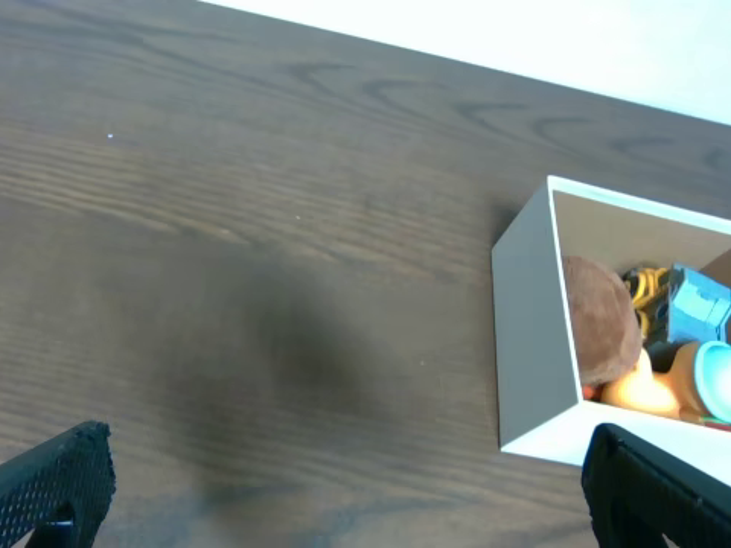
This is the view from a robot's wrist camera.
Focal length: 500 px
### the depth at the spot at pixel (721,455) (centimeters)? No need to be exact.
Relative to the camera, the spot at pixel (721,455) sits at a depth of 31 centimeters.

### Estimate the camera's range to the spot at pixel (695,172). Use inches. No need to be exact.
The range from the camera to the spot at pixel (695,172) is 24 inches.

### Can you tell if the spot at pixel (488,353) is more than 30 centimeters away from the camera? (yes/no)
yes

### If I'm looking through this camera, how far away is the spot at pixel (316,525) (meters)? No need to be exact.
In camera coordinates, the spot at pixel (316,525) has a depth of 0.31 meters.

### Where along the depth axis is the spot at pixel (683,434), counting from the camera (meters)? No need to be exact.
The spot at pixel (683,434) lies at roughly 0.30 meters from the camera.

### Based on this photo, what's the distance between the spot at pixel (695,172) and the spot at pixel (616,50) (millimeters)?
The Euclidean distance from the spot at pixel (695,172) to the spot at pixel (616,50) measures 177 millimeters.

